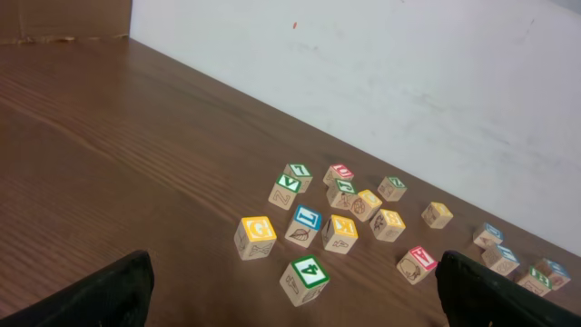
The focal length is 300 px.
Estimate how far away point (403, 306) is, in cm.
32.1
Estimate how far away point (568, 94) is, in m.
0.492
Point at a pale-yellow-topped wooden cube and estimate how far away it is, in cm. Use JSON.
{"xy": [366, 204], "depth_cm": 40.8}
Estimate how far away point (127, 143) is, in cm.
36.9
